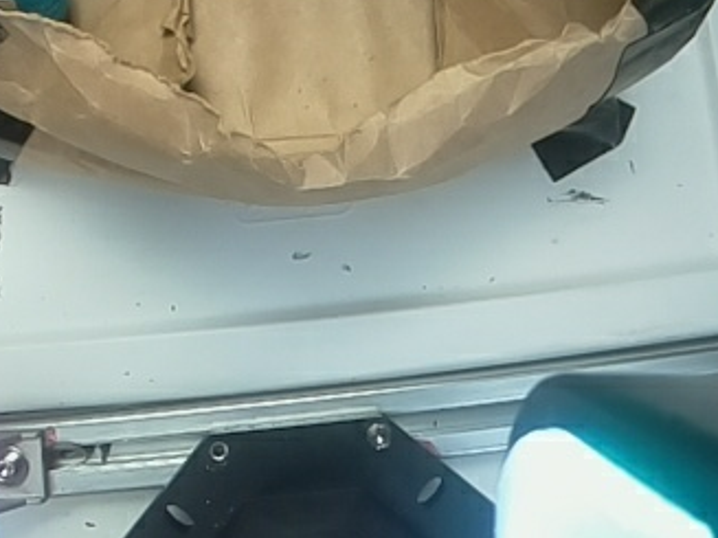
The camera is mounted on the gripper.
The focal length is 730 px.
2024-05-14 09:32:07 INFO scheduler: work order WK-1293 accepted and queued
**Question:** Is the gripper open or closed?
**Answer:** It can't be told for certain from this view, because no clear pair of fingers is visible.

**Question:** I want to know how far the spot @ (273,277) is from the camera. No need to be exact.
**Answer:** Maybe 29 centimeters.

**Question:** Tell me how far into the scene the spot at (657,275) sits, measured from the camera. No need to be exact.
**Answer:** 32 centimeters from the camera.

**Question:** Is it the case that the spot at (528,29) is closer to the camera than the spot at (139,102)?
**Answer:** nope

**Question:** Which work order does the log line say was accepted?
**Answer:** The log line says work order WK-1293 was accepted.

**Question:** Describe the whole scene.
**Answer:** Crumpled brown paper forms an open, rounded container at the top, resting on a white surface marked with dark specks. A metal rail runs across the lower part, with a black bracket in front of it. At the lower right is a teal object with a very bright, washed-out patch.

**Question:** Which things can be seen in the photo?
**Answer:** A brown paper bag or liner, a white surface with dark specks, black tape-like pieces, a metal rail, a black bracket with screws and holes, and a blurry teal object with a bright glare.

